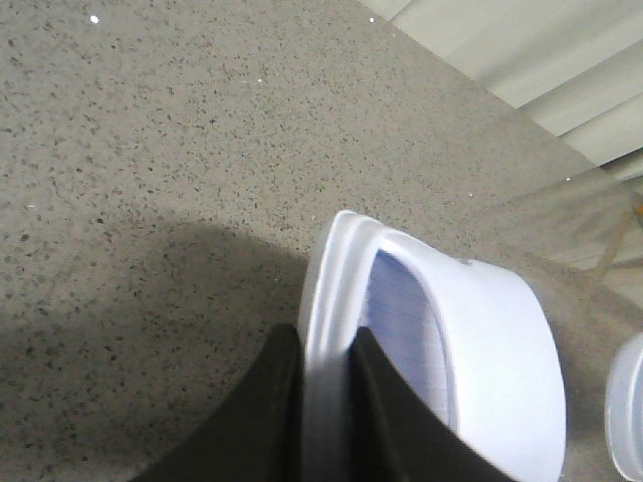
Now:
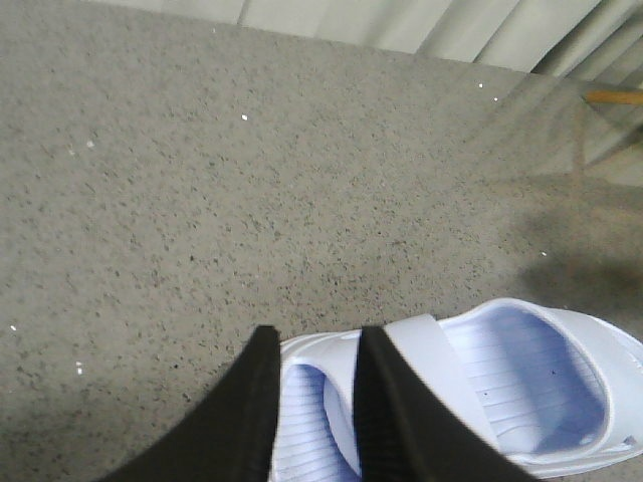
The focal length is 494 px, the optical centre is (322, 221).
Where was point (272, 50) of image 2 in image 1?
[411, 57]
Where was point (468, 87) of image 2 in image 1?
[549, 158]
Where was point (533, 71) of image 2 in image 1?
[602, 167]
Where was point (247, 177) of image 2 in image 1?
[368, 164]
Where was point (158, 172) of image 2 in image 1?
[304, 129]
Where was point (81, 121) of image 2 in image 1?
[257, 56]
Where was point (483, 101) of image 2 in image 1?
[557, 176]
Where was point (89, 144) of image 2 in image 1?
[259, 80]
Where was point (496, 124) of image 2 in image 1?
[564, 202]
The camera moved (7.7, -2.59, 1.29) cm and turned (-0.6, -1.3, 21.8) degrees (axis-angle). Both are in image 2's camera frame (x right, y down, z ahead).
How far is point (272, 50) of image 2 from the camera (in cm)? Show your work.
Match in image 1: (411, 57)
Lens distortion: small
Corrected for the turn = (411, 57) rotated by (0.6, 1.3, -21.8) degrees = (354, 27)
Parallax in x = 354 - 272 = 82 px
Pixels from centre = 354 - 322 = 32 px
Depth = (focal length * move right - pixels from centre * move ahead) / parallax = (494 * 7.7 - 32 * 1.29) / 82 = (3803.8 - 41.28) / 82 = 3762.52 / 82 = 45.9 cm
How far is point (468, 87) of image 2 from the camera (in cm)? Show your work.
Match in image 1: (549, 158)
Lens distortion: small
Corrected for the turn = (549, 158) rotated by (0.6, 1.3, -21.8) degrees = (522, 69)
Parallax in x = 522 - 468 = 54 px
Pixels from centre = 522 - 322 = 200 px
Depth = (focal length * move right - pixels from centre * move ahead) / parallax = (494 * 7.7 - 200 * 1.29) / 54 = (3803.8 - 258) / 54 = 3545.8 / 54 = 65.7 cm
